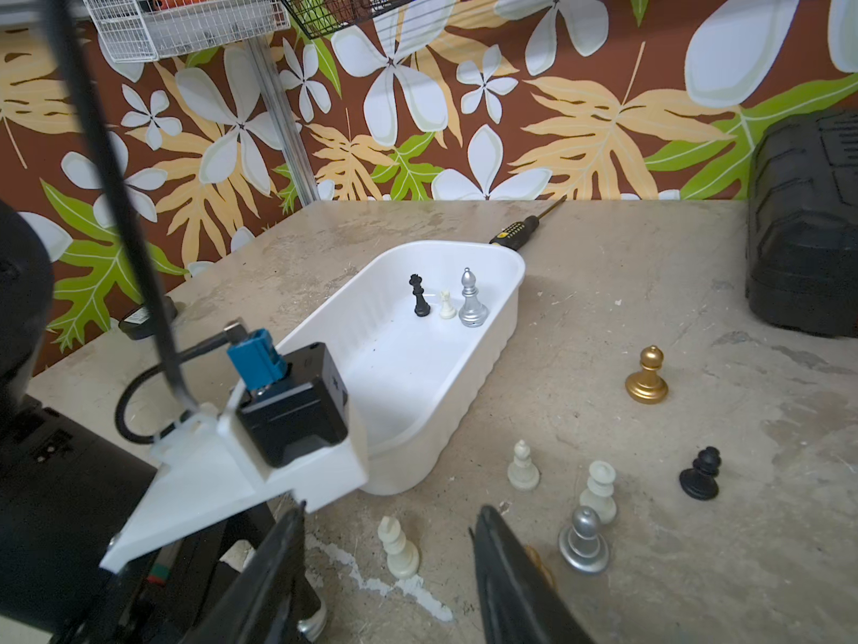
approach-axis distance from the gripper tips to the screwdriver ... 390mm
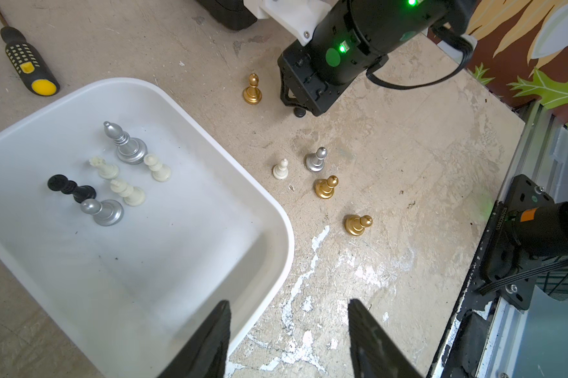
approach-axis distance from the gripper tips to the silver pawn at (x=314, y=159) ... 206mm
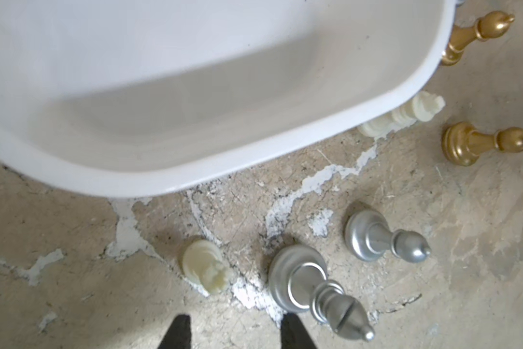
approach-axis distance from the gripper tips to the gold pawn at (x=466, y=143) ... 109mm
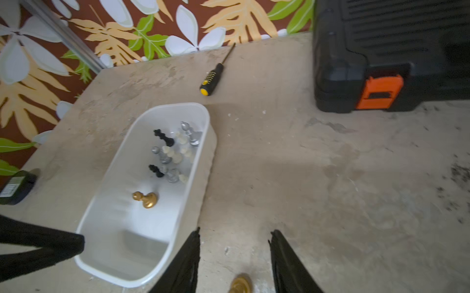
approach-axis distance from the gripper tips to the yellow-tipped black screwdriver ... 331mm
